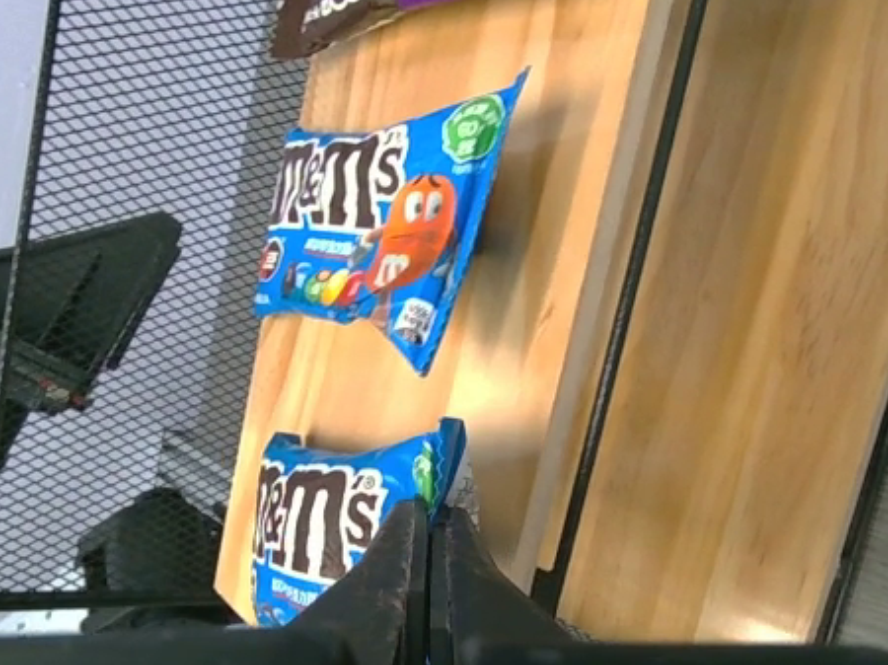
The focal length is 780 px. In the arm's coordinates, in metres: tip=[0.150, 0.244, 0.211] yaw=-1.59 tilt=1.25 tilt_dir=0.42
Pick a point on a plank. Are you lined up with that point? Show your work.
Plank: at (589, 30)
Going straight down, the gripper lands at: (572, 533)
Offset right in the picture ≈ 0.020 m
Offset up in the picture ≈ 0.107 m
Picture right, in the arm's axes = (cos(yaw), sin(yaw)) = (cos(-1.59), sin(-1.59)) = (-0.019, -1.000)
Picture up, in the arm's axes = (-sin(yaw), cos(yaw)) = (1.000, -0.019)
Move = offset right × picture right + offset up × picture up = 0.020 × (-0.019, -1.000) + 0.107 × (1.000, -0.019) = (0.107, -0.022) m
New position = tip + move = (0.150, 0.244) + (0.107, -0.022) = (0.257, 0.222) m
Length of the move = √(0.107² + (-0.022)²) = 0.109 m
Lined up (within 0.02 m)? 0.109 ≥ 0.02, so no
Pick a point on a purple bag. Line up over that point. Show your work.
Purple bag: at (334, 0)
Going straight down, the gripper lands at: (572, 533)
Offset right in the picture ≈ -0.057 m
Offset up in the picture ≈ 0.153 m
Picture right, in the arm's axes = (cos(yaw), sin(yaw)) = (cos(-1.59), sin(-1.59)) = (-0.019, -1.000)
Picture up, in the arm's axes = (-sin(yaw), cos(yaw)) = (1.000, -0.019)
Move = offset right × picture right + offset up × picture up = -0.057 × (-0.019, -1.000) + 0.153 × (1.000, -0.019) = (0.154, 0.054) m
New position = tip + move = (0.150, 0.244) + (0.154, 0.054) = (0.304, 0.298) m
Length of the move = √(0.154² + 0.054²) = 0.163 m
Lined up before moving (within 0.02 m)? 0.163 ≥ 0.02, so no
